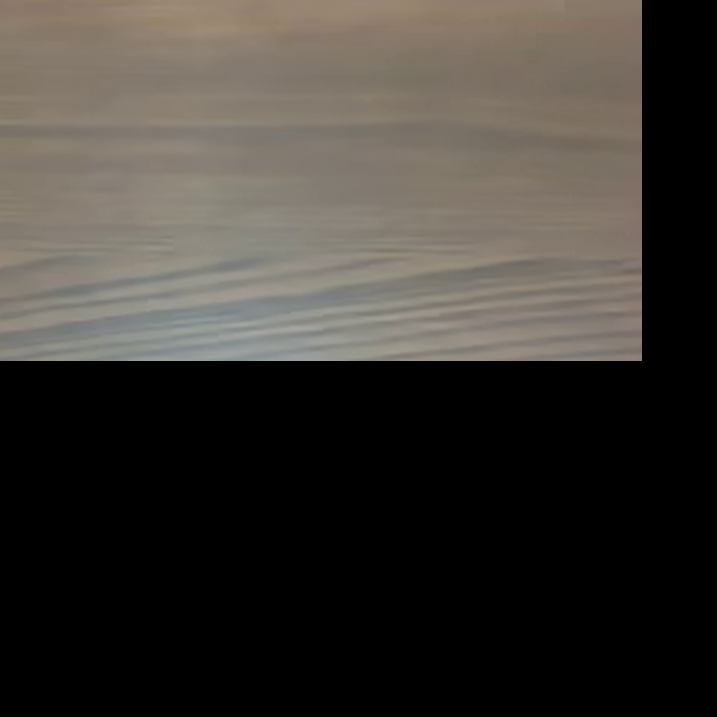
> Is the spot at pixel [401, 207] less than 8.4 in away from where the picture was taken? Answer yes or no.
no
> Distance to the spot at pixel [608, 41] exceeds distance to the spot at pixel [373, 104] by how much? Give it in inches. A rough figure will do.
3 in
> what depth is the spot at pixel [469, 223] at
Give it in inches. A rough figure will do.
19 in
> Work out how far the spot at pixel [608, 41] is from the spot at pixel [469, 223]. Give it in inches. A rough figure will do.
8 in
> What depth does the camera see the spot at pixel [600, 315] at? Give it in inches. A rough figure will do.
18 in
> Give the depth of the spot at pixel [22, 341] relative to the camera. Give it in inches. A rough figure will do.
14 in
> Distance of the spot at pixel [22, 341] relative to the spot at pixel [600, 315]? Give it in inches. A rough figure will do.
12 in
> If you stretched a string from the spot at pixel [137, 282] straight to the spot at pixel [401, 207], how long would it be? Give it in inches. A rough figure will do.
6 in
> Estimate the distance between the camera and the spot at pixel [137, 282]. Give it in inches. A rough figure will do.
16 in
